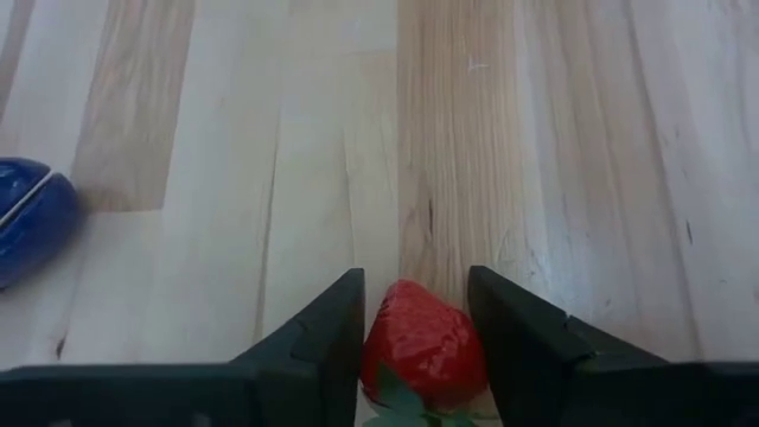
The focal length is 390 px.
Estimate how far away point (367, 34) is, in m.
0.143
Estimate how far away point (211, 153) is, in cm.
14.3
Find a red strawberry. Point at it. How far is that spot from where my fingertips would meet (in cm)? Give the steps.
Where the fingertips would meet: at (418, 281), depth: about 10.9 cm
Red strawberry: at (422, 339), depth: about 8.5 cm
Forward = object depth - fingertip depth = 8.5 - 10.9 = -2.4 cm
Right of the fingertips: about -0.1 cm
Down from the fingertips: about 0.9 cm
Distance = sqrt(forward^2 + right^2 + down^2) = sqrt((-2.4)^2 + (-0.1)^2 + 0.9^2) = 2.6 cm
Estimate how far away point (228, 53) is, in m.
0.154
